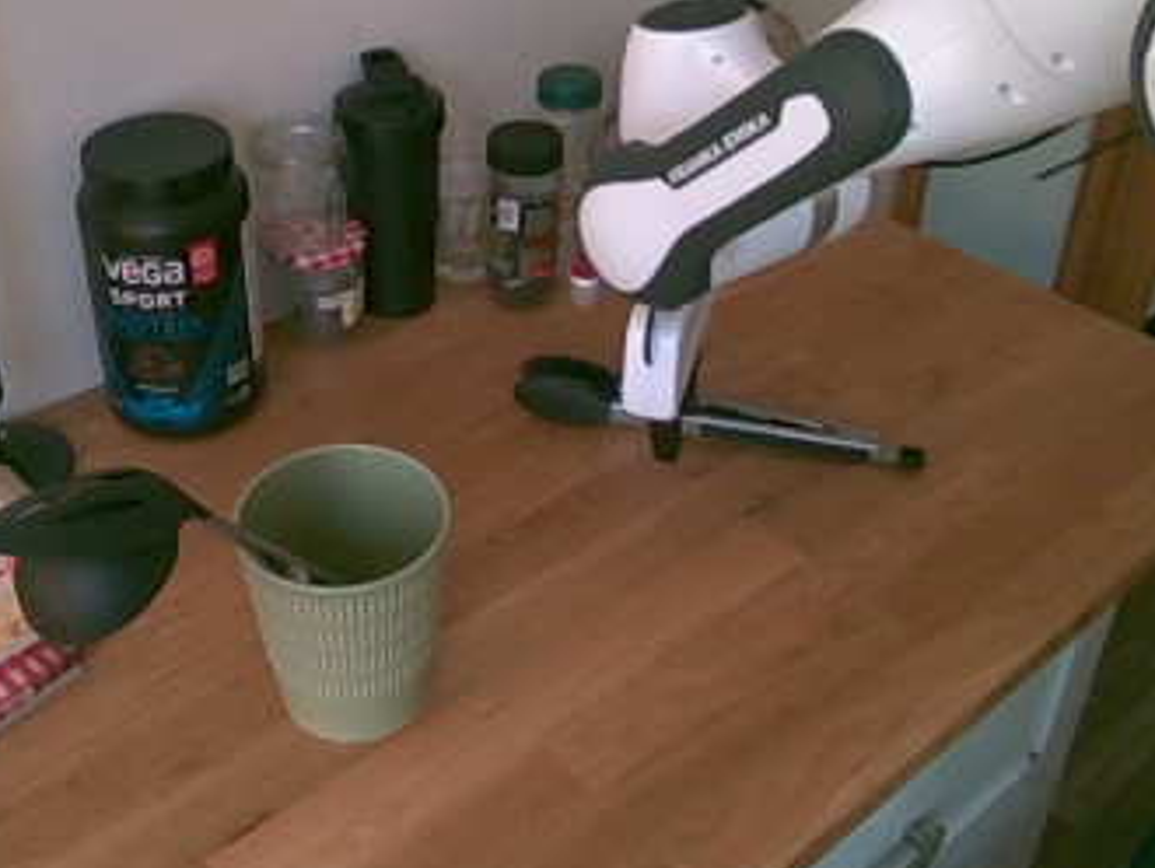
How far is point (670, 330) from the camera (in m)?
0.881
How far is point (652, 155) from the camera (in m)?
0.740
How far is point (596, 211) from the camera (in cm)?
77.8
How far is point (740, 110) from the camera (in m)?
0.674
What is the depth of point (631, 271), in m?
0.769
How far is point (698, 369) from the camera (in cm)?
103.9
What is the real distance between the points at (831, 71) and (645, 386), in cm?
32.6
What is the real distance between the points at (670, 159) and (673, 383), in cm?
21.9
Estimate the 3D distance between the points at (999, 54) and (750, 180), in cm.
13.7
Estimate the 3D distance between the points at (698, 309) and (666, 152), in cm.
24.3
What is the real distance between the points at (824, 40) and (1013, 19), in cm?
9.3
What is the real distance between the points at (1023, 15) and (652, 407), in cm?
41.1
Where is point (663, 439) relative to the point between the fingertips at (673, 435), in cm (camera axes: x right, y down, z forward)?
-1.7, -0.4, -4.9
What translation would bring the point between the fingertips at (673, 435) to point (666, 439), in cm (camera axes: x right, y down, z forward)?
-1.5, -0.4, -5.0
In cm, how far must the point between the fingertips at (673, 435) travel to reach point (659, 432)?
5.8
